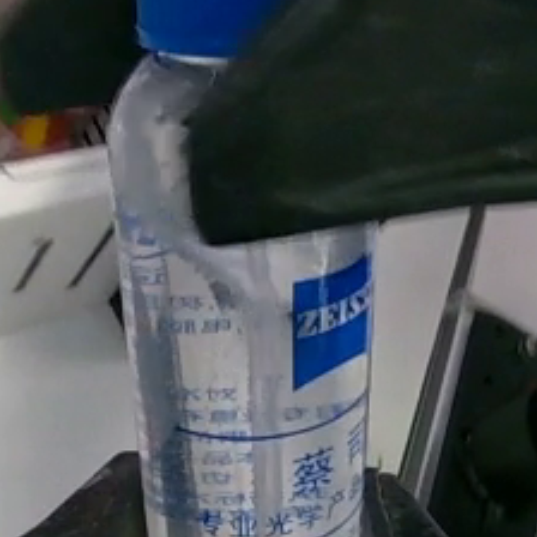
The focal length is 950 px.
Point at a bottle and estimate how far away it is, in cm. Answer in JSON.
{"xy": [250, 336], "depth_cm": 11.4}
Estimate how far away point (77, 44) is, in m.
0.132
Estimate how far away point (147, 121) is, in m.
0.107
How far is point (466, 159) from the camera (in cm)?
9.6
